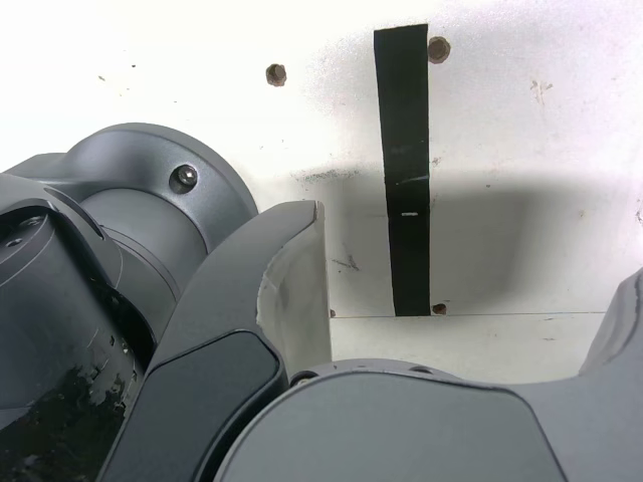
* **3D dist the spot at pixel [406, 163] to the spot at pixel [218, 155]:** 9 centimetres.
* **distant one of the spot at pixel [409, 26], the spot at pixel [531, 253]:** The spot at pixel [531, 253].
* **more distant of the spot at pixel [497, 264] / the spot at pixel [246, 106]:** The spot at pixel [497, 264].
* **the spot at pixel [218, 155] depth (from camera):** 18 centimetres.
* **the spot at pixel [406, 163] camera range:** 18 centimetres.
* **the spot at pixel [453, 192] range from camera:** 18 centimetres.
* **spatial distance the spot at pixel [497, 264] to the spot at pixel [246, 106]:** 14 centimetres.
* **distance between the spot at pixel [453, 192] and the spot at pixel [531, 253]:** 5 centimetres.
